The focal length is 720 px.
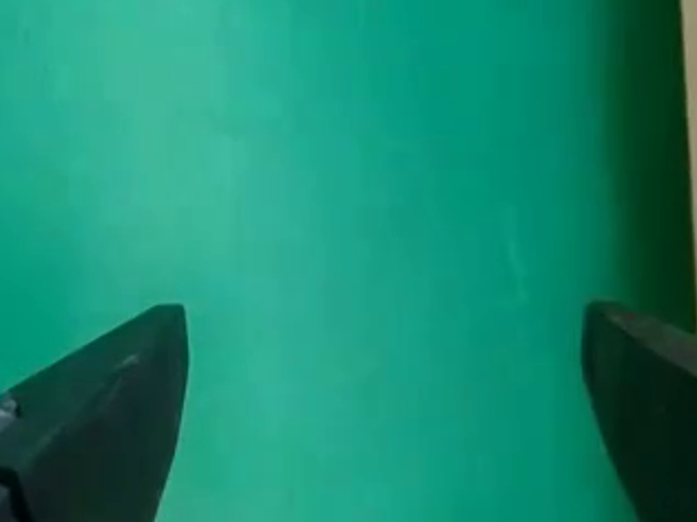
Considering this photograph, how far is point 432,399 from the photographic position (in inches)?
9.56

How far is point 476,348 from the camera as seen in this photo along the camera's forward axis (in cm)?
25.1

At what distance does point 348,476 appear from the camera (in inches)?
9.03

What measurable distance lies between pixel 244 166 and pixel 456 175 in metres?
0.076

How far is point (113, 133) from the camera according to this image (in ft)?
0.664

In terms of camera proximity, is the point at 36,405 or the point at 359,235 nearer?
the point at 36,405

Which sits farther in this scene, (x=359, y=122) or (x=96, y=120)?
(x=359, y=122)

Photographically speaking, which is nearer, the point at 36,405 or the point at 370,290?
the point at 36,405

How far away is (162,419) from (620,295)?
0.224m

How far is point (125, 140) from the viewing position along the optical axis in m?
0.204

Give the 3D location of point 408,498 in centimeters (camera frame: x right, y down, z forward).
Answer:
(1.9, 7.6, 23.8)

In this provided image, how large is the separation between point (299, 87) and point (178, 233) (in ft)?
0.200

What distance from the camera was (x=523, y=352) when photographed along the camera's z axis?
25.9 cm

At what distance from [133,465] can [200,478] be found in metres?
0.133

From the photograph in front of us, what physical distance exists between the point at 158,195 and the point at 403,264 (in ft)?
0.272

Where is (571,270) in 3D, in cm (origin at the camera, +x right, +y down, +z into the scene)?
(8.1, 0.3, 26.9)

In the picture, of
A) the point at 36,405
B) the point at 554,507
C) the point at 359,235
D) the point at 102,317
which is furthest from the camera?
the point at 554,507

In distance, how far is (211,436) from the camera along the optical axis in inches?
8.33

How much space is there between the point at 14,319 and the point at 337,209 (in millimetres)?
100

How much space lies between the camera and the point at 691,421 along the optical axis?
84mm

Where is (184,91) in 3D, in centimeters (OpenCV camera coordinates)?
(-4.9, -5.1, 21.2)

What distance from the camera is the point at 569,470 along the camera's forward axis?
265 millimetres

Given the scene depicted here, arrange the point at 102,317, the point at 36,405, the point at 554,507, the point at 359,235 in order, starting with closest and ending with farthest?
the point at 36,405
the point at 102,317
the point at 359,235
the point at 554,507
